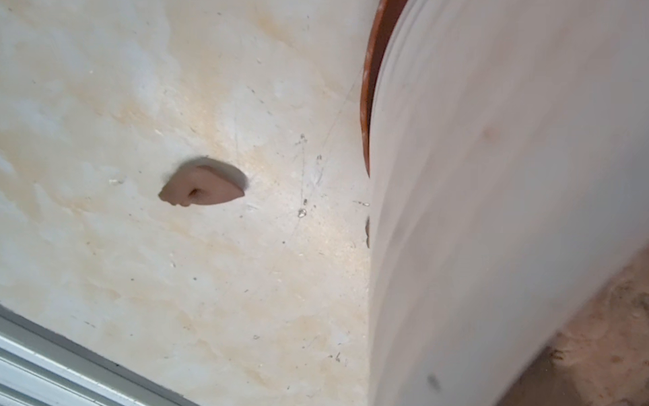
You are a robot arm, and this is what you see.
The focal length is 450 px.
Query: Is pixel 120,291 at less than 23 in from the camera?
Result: Yes.
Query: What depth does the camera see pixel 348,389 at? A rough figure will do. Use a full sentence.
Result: From the lens, pixel 348,389 is about 12 in away.
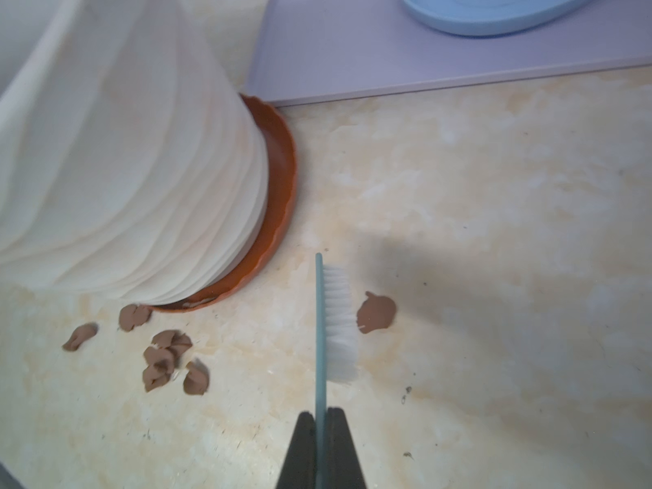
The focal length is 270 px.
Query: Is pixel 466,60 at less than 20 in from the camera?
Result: Yes.
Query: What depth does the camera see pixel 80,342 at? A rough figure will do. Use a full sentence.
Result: From the lens, pixel 80,342 is about 11 in away.
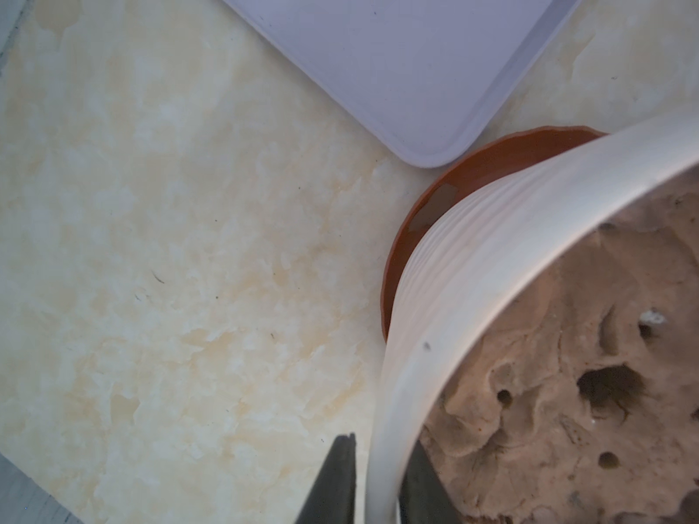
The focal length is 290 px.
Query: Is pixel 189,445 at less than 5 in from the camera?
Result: No.
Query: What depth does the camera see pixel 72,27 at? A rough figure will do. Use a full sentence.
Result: From the lens, pixel 72,27 is about 9 in away.
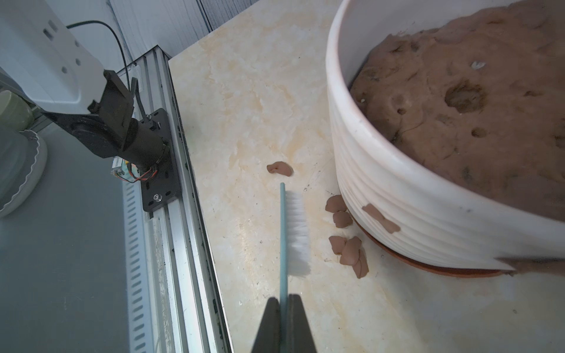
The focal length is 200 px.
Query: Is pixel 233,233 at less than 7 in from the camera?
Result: No.
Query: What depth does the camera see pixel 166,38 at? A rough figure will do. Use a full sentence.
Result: From the lens, pixel 166,38 is about 20 in away.
